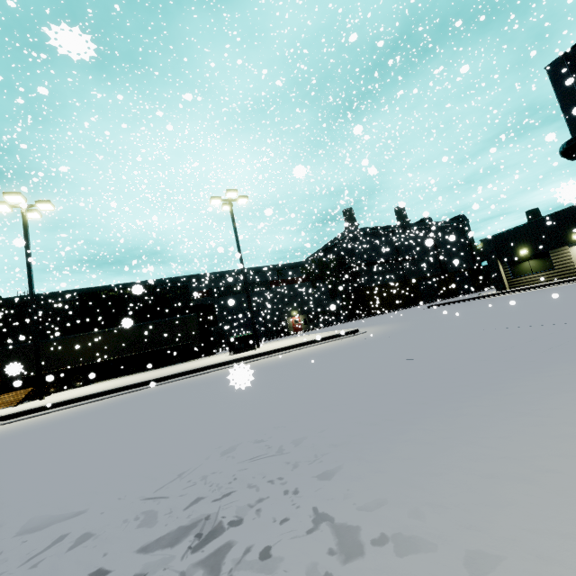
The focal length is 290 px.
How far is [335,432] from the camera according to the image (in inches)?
106

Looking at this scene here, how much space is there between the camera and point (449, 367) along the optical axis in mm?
4117

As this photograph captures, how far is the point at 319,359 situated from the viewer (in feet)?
27.1

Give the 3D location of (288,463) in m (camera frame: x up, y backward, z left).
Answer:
(-1.39, -2.29, 0.00)

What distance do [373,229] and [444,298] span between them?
799 inches

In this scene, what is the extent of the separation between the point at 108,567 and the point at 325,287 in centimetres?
4656

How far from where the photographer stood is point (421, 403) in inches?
116

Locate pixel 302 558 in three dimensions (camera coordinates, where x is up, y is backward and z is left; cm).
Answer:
(-125, -133, -7)

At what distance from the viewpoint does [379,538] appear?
134 centimetres

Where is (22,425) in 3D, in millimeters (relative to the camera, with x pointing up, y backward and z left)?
(-3876, -8133, 7485)

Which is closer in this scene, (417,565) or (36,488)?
(417,565)

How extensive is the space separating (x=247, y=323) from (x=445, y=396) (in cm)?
3995

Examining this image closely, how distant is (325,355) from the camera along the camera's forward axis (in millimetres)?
8805

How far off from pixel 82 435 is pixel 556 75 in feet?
105

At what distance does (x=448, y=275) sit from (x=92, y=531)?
66.3 metres

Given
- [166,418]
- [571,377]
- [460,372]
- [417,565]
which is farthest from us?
[166,418]

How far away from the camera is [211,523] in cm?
173

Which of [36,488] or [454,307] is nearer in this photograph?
[36,488]

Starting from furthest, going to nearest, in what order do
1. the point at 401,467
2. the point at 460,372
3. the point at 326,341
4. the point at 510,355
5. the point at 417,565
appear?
1. the point at 326,341
2. the point at 510,355
3. the point at 460,372
4. the point at 401,467
5. the point at 417,565

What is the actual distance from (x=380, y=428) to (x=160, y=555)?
1.83 meters

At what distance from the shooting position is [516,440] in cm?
190

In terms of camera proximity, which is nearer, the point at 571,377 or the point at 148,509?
the point at 148,509

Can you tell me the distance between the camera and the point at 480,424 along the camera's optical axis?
223 centimetres
